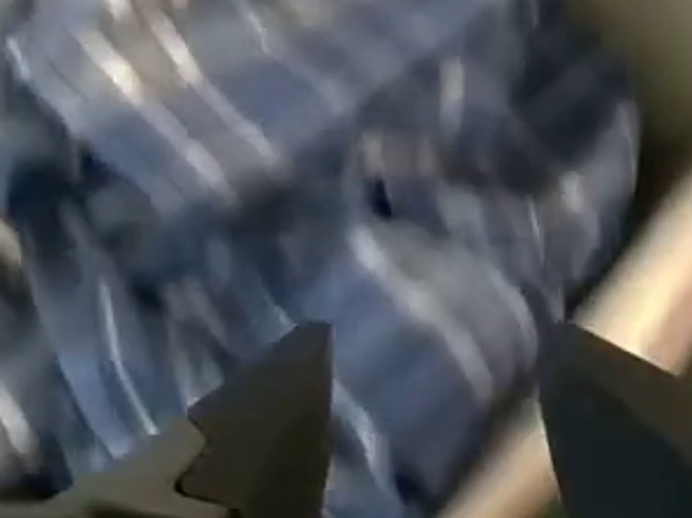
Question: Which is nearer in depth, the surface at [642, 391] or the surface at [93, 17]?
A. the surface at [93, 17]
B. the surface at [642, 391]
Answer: B

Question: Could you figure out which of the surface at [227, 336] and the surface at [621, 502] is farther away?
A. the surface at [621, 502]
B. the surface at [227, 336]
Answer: B

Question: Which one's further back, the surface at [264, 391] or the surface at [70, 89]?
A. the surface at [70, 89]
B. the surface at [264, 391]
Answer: A

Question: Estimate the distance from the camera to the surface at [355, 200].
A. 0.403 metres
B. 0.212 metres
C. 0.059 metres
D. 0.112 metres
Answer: B

